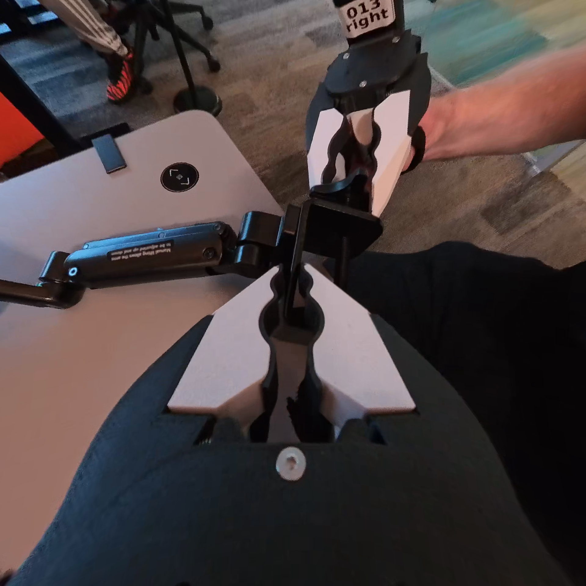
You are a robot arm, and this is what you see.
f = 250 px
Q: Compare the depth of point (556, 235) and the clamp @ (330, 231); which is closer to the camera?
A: Going with the clamp @ (330, 231).
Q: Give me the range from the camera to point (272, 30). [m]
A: About 1.494 m.
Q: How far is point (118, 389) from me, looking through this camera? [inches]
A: Looks like 6.9 in.
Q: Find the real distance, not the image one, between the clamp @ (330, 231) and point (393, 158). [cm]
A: About 7.1 cm apart.
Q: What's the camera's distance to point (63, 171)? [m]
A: I'd estimate 0.230 m.
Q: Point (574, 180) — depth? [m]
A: Around 1.210 m.
